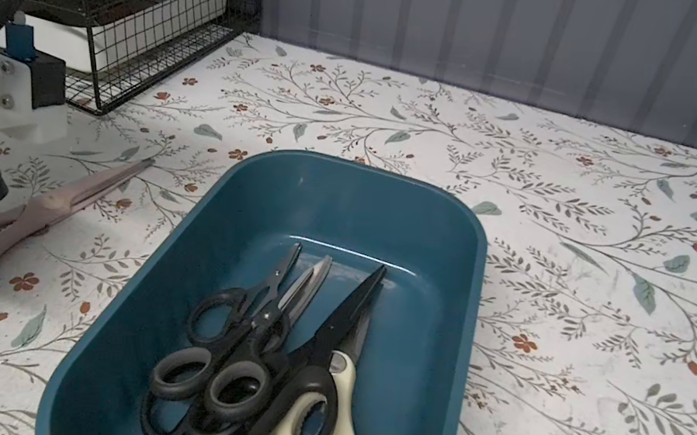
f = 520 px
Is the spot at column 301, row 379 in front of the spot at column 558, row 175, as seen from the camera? yes
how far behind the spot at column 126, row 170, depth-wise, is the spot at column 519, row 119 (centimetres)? 14.9
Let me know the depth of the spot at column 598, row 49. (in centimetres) 57.3
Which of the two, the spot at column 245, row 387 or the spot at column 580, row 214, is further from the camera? spot at column 580, row 214
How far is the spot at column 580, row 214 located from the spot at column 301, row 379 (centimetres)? 30.8
